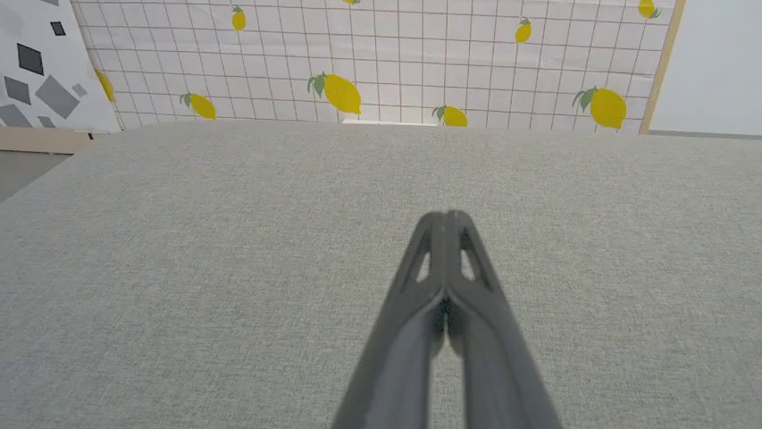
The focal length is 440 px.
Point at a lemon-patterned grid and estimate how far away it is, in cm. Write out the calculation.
Position in the image: (430, 7)
Edges: (76, 11), (673, 11)
Size in the image = 673 - 76 = 597 px
True size ≈ 125.6 cm
Distance from the camera = focal length · true size / size in the image = 440 · 125.6 / 597 = 92.6 cm
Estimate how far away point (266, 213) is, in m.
0.340
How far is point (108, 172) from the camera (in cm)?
40.4
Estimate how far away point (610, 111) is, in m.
0.978
